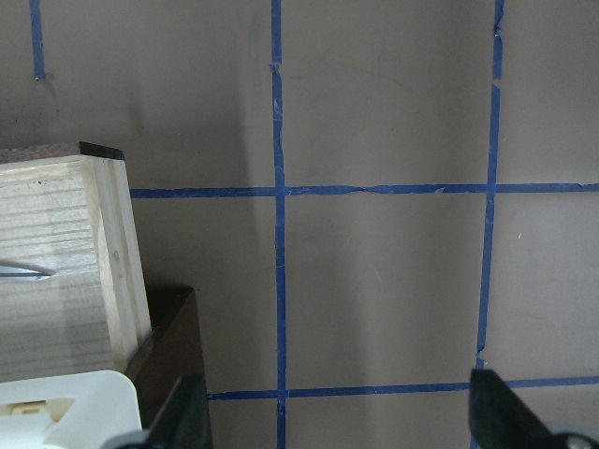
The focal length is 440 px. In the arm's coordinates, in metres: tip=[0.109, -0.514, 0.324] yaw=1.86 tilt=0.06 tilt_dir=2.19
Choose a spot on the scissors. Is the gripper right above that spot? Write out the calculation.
Scissors: pixel (9, 273)
Where the gripper would land: (296, 249)
Error right in the image ~ -0.240 m
Error up in the image ~ 0.006 m (as if seen from straight overhead; perspective puts the point's pixel below the landing spot)
Image right, in the arm's axes = (cos(yaw), sin(yaw)) = (cos(1.86), sin(1.86)) = (-0.285, 0.958)
Image up, in the arm's axes = (-sin(yaw), cos(yaw)) = (-0.958, -0.285)
Move = error right * image right + error up * image up = -0.240 * (-0.285, 0.958) + 0.006 * (-0.958, -0.285) = (0.063, -0.232) m
Goal = tip + move = (0.109, -0.514) + (0.063, -0.232) = (0.172, -0.746) m
Length of the move = sqrt(0.063**2 + (-0.232)**2) = 0.240 m
Lined up (within 0.02 m)? 0.240 >= 0.02, so no
